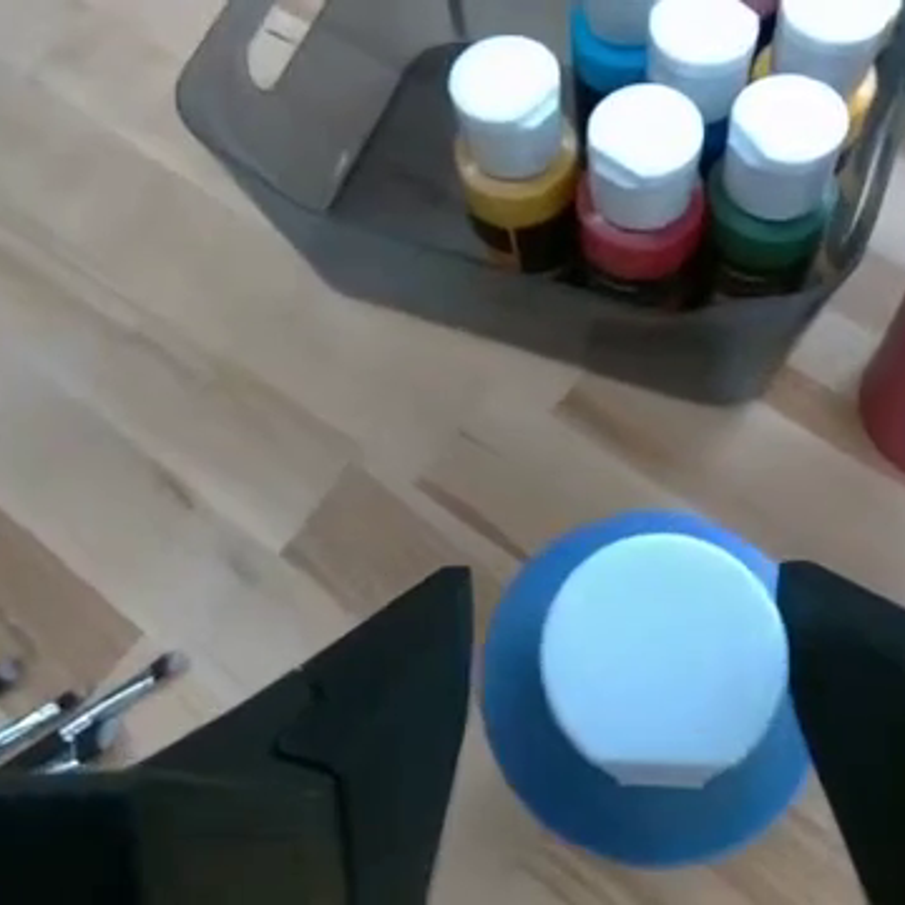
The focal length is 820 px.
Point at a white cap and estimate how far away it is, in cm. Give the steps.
Location: (664, 657)
Endpoints: (664, 534), (664, 785)
Size in pixels = 785 - 534 = 251 px
Physical size ≈ 2.7 cm
Depth = focal length * physical size / size in pixels = 820 * 2.7 / 251 = 8.8 cm
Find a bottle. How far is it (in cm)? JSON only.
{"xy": [514, 137], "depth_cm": 19.6}
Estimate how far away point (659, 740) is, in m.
0.086
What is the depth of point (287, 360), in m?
0.290
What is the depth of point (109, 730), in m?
0.246
